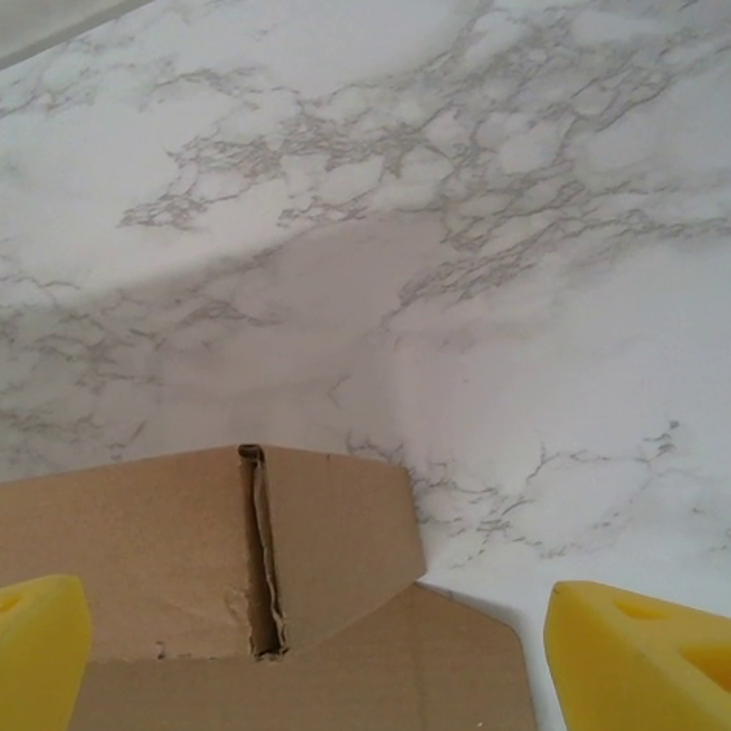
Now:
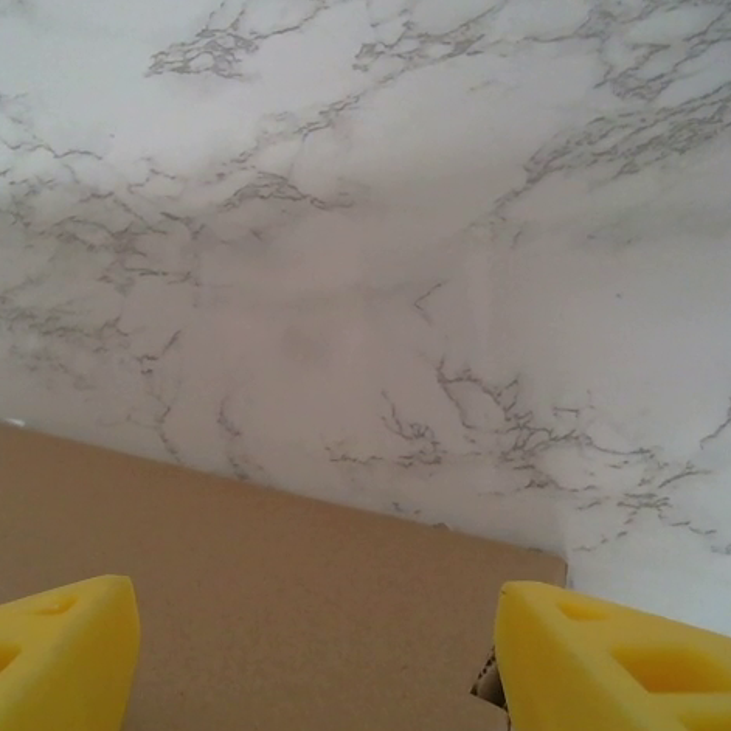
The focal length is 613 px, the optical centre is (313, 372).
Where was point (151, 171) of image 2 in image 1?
[121, 298]
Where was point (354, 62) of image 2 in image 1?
[278, 222]
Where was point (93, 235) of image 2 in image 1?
[71, 348]
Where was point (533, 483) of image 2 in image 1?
[418, 520]
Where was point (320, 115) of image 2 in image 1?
[254, 258]
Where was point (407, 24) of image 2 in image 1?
[314, 197]
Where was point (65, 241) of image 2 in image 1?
[46, 353]
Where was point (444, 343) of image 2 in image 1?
[350, 421]
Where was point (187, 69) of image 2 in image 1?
[151, 222]
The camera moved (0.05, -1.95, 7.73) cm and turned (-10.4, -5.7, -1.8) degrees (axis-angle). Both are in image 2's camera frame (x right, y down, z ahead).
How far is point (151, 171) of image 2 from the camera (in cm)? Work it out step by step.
Match in image 1: (121, 298)
Lens distortion: small
Without the rotation = (121, 298) rotated by (10.4, 5.7, 1.8) degrees = (184, 179)
Shift in x = 184 - 151 = 33 px
Pixels from centre = 184 - 313 = -129 px
Depth = (focal length × move right - pixels from centre × move ahead) / shift = (613 × 0.05 - (-129) × 7.73) / 33 = (30.65 - (-997.17)) / 33 = 1027.82 / 33 = 31.1 cm
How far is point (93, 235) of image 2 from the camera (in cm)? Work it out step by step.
Match in image 1: (71, 348)
Lens distortion: small
Without the rotation = (71, 348) rotated by (10.4, 5.7, 1.8) degrees = (137, 231)
Shift in x = 137 - 93 = 44 px
Pixels from centre = 137 - 313 = -176 px
Depth = (focal length × move right - pixels from centre × move ahead) / shift = (613 × 0.05 - (-176) × 7.73) / 44 = (30.65 - (-1360.48)) / 44 = 1391.13 / 44 = 31.6 cm
